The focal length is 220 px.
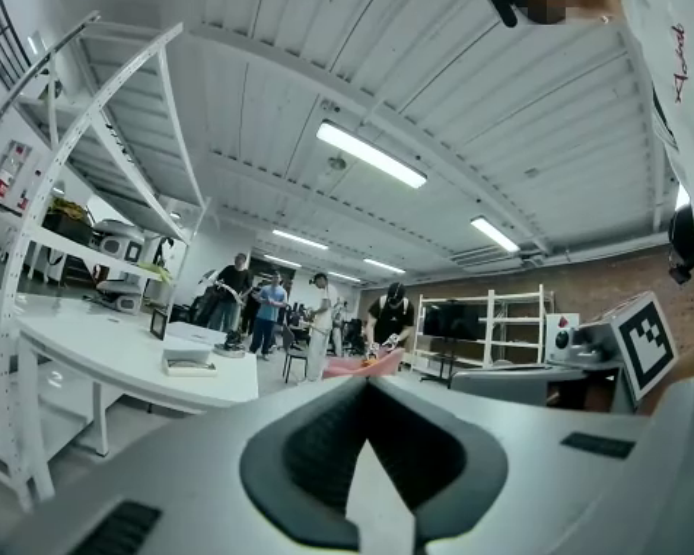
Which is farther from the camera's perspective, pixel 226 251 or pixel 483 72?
pixel 226 251

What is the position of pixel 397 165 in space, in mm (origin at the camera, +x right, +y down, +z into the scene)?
(476, -1089, 1934)

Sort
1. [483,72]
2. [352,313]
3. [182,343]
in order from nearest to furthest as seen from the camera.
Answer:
1. [182,343]
2. [483,72]
3. [352,313]

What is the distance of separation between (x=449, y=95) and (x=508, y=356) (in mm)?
4454

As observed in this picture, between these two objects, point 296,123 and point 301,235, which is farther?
point 301,235

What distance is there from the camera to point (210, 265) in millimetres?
5039

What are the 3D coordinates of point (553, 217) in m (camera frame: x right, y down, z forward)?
(3.143, -0.878, 2.471)

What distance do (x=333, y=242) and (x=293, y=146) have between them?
2.745 metres

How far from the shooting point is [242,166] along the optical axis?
294.4 cm

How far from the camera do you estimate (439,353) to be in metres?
4.542

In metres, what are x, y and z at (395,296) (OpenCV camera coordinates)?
(0.528, 0.210, 2.352)

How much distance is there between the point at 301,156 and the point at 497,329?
4.719 m

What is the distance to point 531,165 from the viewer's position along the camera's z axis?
5.854 ft

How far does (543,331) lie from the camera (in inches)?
109.40

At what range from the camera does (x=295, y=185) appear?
3.262 metres

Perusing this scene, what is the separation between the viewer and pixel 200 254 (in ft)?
16.211

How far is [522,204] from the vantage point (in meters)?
2.447

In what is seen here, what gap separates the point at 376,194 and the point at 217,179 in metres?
2.875

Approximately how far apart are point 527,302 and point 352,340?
397.4 cm

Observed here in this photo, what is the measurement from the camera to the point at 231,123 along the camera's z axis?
7.122ft

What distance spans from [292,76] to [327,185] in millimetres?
1856

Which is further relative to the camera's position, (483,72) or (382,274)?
(382,274)

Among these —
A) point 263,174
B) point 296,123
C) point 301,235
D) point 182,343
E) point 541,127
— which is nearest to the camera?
point 182,343
